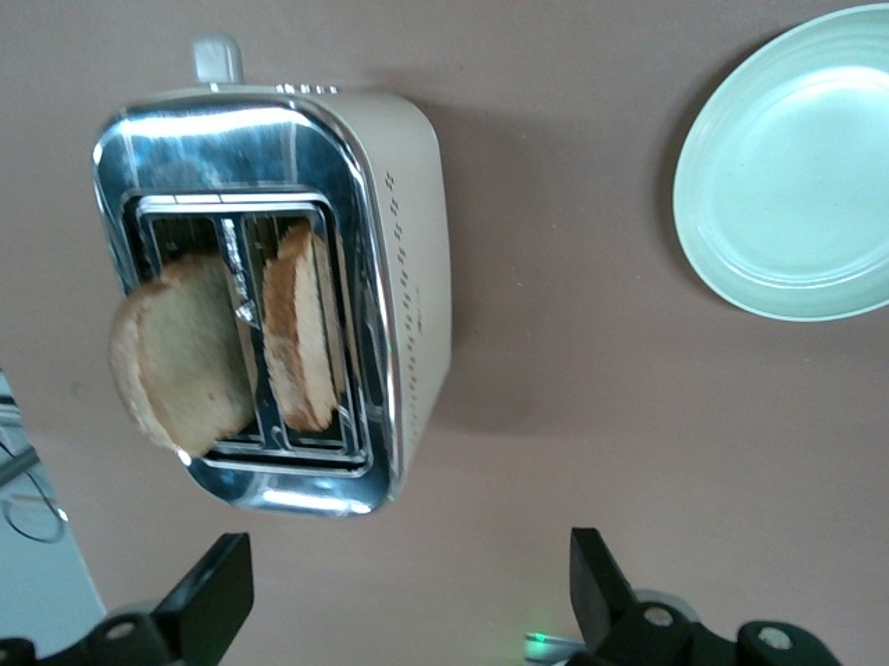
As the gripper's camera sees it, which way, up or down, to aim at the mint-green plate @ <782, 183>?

up

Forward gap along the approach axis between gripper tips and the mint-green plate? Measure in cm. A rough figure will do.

around 22 cm

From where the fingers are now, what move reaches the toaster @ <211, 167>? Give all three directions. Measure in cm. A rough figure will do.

10 cm left, 14 cm up, 10 cm forward

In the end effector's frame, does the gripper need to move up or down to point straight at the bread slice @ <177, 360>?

up

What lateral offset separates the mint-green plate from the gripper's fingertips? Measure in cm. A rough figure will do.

24 cm right

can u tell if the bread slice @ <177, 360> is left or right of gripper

left

